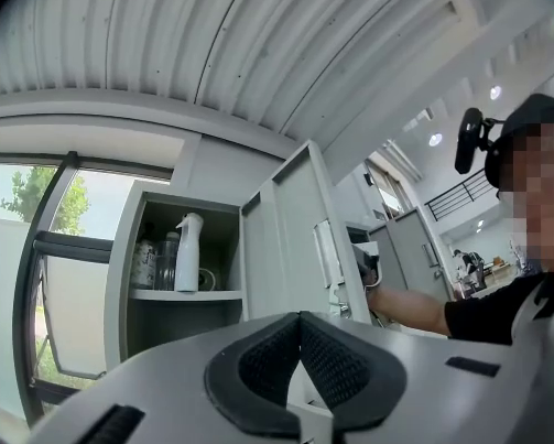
Q: Which of these is closer to the viewer: the spot at (163, 165) or the white spray bottle seen at (186, 251)? Write NOT_FOUND for anything that's not in the picture.
A: white spray bottle seen at (186, 251)
Q: depth of the spot at (302, 111)
I need it in meters. Digits only.
A: 1.25
